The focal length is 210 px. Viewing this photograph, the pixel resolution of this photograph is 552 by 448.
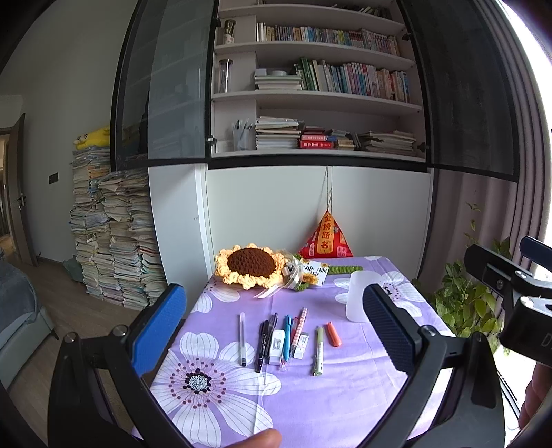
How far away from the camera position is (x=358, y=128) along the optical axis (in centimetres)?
105.3

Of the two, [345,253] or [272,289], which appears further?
[345,253]

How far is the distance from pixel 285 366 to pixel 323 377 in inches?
2.64

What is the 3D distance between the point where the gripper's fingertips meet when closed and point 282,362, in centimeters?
26.8

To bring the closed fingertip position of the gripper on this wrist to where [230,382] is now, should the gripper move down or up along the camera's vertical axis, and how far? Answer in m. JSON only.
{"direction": "down", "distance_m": 0.219}

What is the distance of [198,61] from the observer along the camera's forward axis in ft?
2.141

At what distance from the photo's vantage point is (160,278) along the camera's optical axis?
3.275ft

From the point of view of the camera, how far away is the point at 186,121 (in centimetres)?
64.9

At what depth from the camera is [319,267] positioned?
1.946 ft

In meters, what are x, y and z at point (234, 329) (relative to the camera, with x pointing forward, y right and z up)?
(0.392, -0.089, -0.216)

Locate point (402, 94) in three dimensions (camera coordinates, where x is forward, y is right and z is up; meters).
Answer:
(0.827, 0.670, 0.700)

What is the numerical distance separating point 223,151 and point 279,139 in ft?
0.840

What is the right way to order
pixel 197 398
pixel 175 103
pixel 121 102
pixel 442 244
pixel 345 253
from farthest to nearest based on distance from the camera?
pixel 442 244
pixel 345 253
pixel 175 103
pixel 121 102
pixel 197 398

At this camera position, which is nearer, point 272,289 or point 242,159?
point 272,289

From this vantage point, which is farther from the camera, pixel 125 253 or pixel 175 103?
pixel 125 253

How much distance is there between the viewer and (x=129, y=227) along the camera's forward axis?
0.925 meters

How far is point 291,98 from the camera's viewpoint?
83.4cm

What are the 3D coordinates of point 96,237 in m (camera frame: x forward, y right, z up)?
(0.981, -1.154, -0.082)

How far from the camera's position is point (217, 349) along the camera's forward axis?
33.5 centimetres

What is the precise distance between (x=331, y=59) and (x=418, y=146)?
627mm

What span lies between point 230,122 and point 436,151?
982mm

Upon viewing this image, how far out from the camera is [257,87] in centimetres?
77.4

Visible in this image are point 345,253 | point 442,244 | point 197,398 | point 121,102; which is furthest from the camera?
point 442,244

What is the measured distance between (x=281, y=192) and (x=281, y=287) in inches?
17.22

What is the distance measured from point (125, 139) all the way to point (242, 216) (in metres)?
0.580

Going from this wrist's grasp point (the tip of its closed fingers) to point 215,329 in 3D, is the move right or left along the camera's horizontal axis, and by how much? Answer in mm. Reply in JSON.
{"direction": "left", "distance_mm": 128}

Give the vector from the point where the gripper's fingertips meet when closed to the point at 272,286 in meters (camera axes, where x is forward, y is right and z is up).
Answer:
(0.385, -0.013, -0.120)
